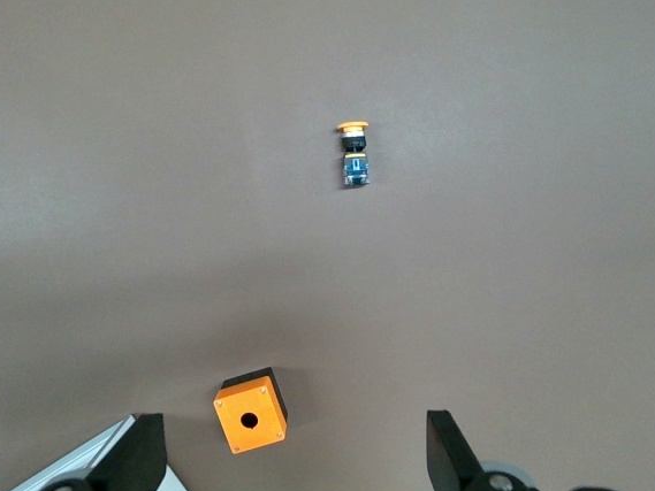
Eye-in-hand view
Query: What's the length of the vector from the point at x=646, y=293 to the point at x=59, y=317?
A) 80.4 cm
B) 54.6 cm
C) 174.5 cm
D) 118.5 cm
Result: A
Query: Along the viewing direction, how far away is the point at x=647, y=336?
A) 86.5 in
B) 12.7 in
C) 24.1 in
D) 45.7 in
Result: C
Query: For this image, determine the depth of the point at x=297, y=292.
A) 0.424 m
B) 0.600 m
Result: B
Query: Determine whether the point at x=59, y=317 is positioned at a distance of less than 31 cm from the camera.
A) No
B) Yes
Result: A
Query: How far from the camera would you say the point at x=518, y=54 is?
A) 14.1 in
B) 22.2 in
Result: B
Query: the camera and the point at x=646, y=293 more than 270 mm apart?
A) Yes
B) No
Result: A
